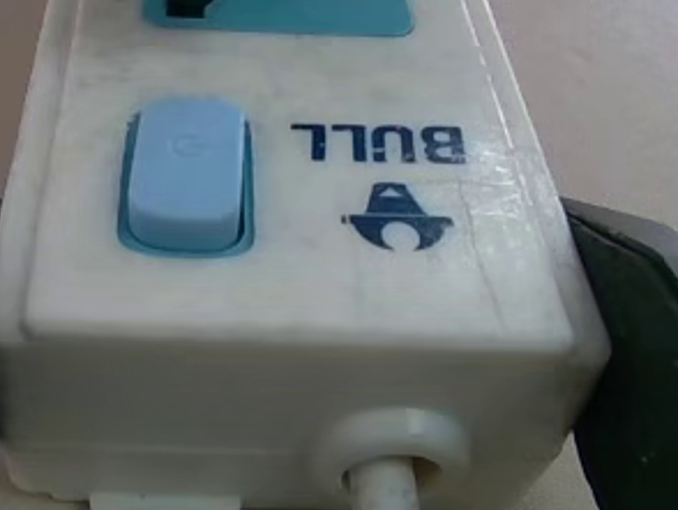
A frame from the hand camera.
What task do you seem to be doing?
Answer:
Possibly handling or switching a power strip.
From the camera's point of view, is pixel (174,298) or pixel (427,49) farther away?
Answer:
pixel (427,49)
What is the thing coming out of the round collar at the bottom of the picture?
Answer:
It is a white power cable.
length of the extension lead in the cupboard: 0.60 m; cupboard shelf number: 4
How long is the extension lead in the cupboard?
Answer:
0.60 m
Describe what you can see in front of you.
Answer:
A white plastic power strip fills most of the view, with printed lettering and a logo that appear upside down, a light blue rocker switch and part of a teal socket area at the top. A white cable comes out of the end nearest the camera. Dark gripper-like parts show at the right edge, and a plain pale surface lies behind.
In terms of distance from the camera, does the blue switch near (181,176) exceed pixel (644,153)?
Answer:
no
